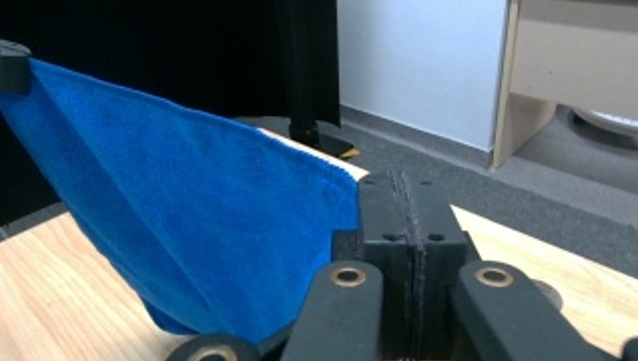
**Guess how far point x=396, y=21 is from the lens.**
1.688 m

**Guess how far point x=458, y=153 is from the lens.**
1.743 m

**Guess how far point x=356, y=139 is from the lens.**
1.993 m

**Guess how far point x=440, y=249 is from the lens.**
0.078 m

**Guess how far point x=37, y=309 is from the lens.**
0.477 m

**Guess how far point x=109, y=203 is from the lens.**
0.263 m

